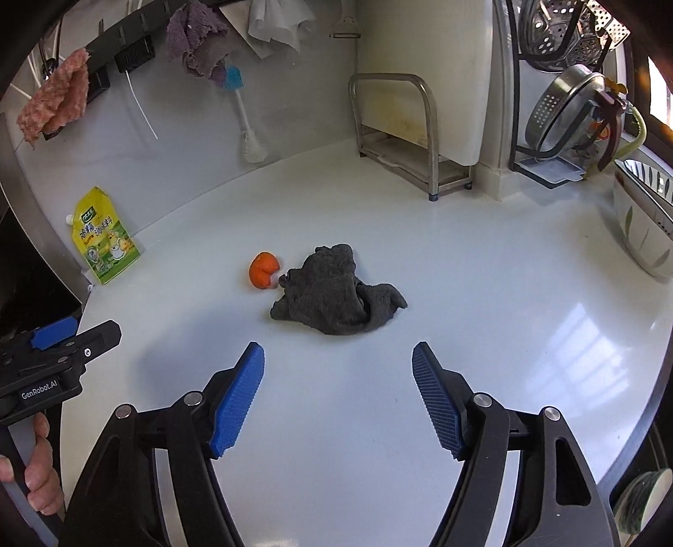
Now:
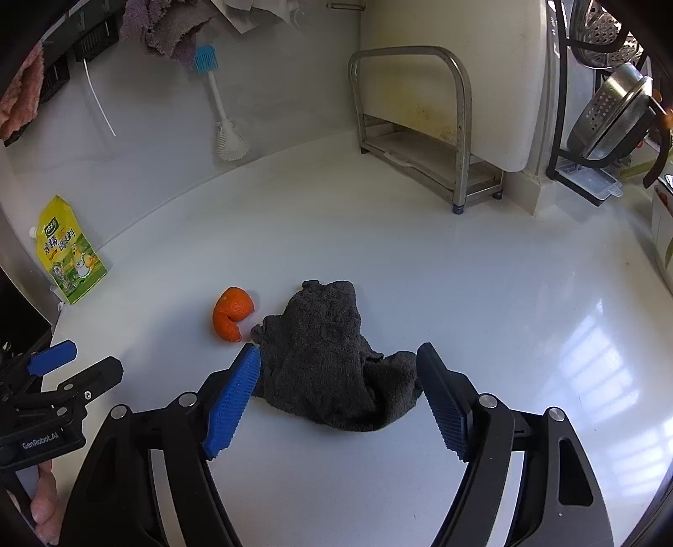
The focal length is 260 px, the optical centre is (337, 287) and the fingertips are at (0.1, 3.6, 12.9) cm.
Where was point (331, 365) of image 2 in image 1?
[335, 286]
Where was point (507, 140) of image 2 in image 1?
[462, 142]
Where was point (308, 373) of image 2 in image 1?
[320, 293]
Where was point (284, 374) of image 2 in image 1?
[304, 297]
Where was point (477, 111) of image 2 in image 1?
[441, 121]
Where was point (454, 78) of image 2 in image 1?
[423, 98]
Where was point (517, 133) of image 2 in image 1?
[468, 136]
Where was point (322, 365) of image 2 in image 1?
[330, 289]
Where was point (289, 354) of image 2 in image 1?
[306, 287]
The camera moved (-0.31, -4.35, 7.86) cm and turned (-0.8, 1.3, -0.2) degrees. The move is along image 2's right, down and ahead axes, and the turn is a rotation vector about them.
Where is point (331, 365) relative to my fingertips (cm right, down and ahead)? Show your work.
In image 1: (335, 286)
Lens distortion: small
Without the rotation = (335, 286) rotated by (0.8, -1.3, 0.2) degrees = (329, 282)
Parallax in y = 282 - 365 = -83 px
Pixels from centre = 282 - 287 = -5 px
Depth = (focal length × move down - pixels from centre × move ahead) / parallax = (260 × (-4.35) - (-5) × 7.86) / (-83) = (-1131 - (-39.3)) / (-83) = -1091.7 / (-83) = 13.2 cm
Right of the camera ≈ -0.3 cm
Down from the camera ≈ 4.1 cm
Offset = (right, down, depth) - fingertips = (-0.3, 4.1, 13.2) - (0.1, 3.6, 12.9) = (-0.4, 0.5, 0.3) cm
Is that point where the fingertips would close? yes
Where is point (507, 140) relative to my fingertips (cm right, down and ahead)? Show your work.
In image 1: (462, 142)
Lens distortion: too large to triangulate
Estimated depth ≈ 14.7 cm
Right of the camera ≈ 13.4 cm
Down from the camera ≈ -11.6 cm
Offset = (right, down, depth) - fingertips = (13.4, -11.6, 14.7) - (0.1, 3.6, 12.9) = (13.3, -15.2, 1.8) cm
Is that point where the fingertips would close? no
